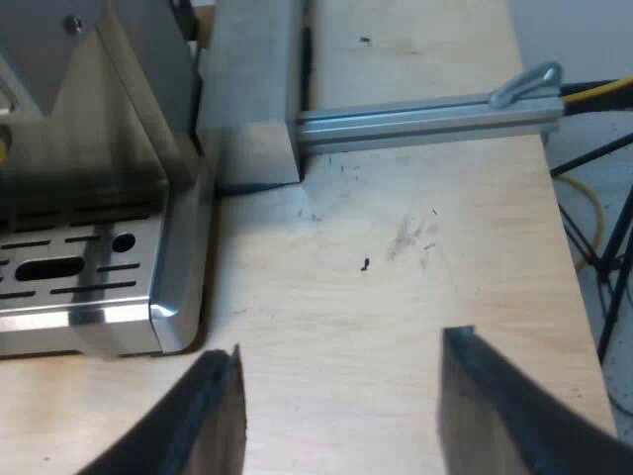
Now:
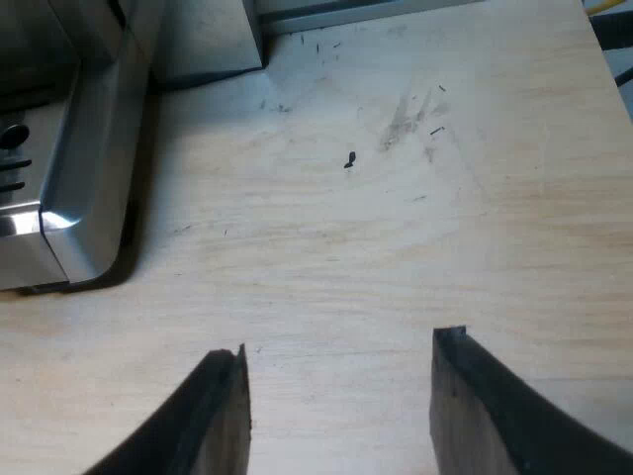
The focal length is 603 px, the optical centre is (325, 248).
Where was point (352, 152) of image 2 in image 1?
[367, 259]
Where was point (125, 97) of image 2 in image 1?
[201, 210]
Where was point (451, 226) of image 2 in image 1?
[437, 323]
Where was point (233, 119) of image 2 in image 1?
[277, 224]
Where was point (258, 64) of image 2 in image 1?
[297, 180]
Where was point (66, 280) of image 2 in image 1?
[160, 350]
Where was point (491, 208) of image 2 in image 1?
[465, 311]
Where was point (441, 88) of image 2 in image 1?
[434, 212]
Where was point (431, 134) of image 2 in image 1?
[425, 248]
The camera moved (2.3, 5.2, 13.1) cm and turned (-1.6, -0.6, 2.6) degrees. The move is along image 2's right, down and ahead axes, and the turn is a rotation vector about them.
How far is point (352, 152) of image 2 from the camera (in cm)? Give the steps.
In image 1: (367, 259)
Lens distortion: small
Without the rotation = (367, 259) rotated by (1.6, 0.6, -2.6) degrees = (373, 240)
Disparity in y = 240 - 152 = 88 px
Pixels from centre = 240 - 248 = -8 px
Depth = (focal length * move down - pixels from centre * move ahead) / disparity = (603 * 5.2 - (-8) * 13.1) / 88 = (3135.6 - (-104.8)) / 88 = 3240.4 / 88 = 36.8 cm
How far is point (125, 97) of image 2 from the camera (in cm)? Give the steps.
In image 1: (201, 210)
Lens distortion: small
Without the rotation = (201, 210) rotated by (1.6, 0.6, -2.6) degrees = (205, 199)
Disparity in y = 199 - 97 = 102 px
Pixels from centre = 199 - 248 = -49 px
Depth = (focal length * move down - pixels from centre * move ahead) / disparity = (603 * 5.2 - (-49) * 13.1) / 102 = (3135.6 - (-641.9)) / 102 = 3777.5 / 102 = 37.0 cm
